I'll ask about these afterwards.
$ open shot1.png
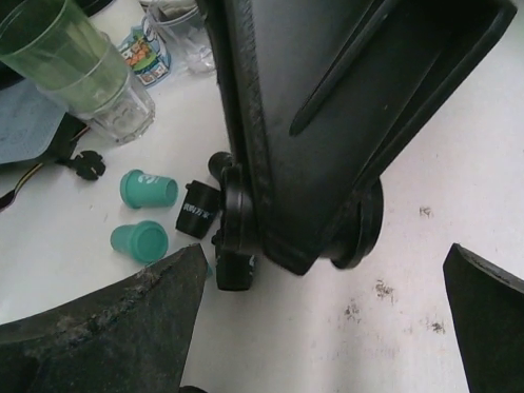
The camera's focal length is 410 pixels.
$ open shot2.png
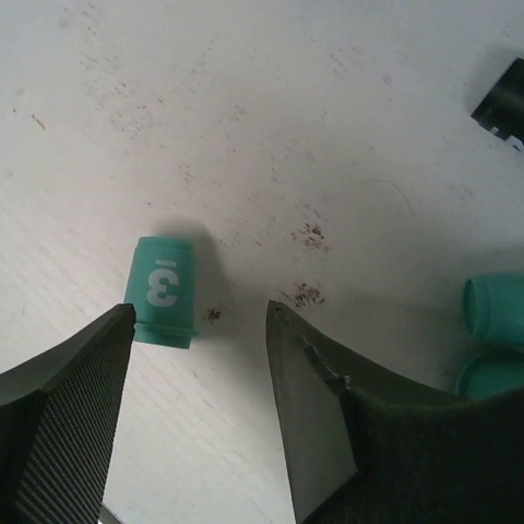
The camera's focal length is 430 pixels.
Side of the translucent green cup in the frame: left.
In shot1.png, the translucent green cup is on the left.
